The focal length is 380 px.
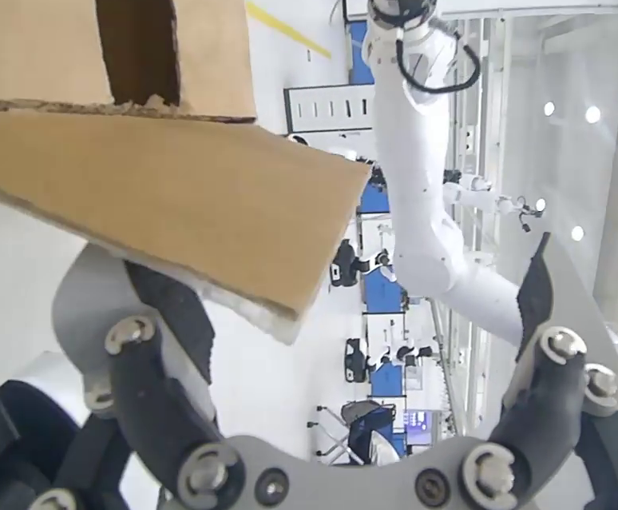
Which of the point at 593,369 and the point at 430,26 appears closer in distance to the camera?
the point at 593,369

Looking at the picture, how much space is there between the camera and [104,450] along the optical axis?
8.4 centimetres

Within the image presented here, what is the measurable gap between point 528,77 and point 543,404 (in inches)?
294.63

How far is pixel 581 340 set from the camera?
0.08m

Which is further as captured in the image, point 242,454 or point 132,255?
point 132,255

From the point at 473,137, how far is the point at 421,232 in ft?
22.59

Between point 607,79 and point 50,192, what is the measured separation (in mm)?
7062

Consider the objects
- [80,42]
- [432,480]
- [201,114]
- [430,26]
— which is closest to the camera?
[432,480]

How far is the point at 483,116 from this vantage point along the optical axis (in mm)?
6221

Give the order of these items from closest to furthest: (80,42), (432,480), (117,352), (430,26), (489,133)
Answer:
(432,480)
(117,352)
(80,42)
(430,26)
(489,133)

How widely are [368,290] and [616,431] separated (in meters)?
6.48

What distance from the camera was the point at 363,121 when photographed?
300.7cm

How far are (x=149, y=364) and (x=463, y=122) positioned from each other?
729.1 cm

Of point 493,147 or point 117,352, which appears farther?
point 493,147

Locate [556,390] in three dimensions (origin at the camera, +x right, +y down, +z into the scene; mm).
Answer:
(48, 27, 71)

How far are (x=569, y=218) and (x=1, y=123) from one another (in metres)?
7.62

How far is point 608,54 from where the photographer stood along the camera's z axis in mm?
4770

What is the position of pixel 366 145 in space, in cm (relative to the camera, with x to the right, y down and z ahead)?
(47.0, -89.9, 306.3)

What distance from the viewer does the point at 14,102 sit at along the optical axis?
134 mm

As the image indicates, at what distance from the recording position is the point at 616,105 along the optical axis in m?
4.89

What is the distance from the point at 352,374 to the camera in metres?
6.26

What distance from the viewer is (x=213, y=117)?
0.948ft

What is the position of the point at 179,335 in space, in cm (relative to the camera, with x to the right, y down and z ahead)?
(-3.1, 1.9, 9.8)
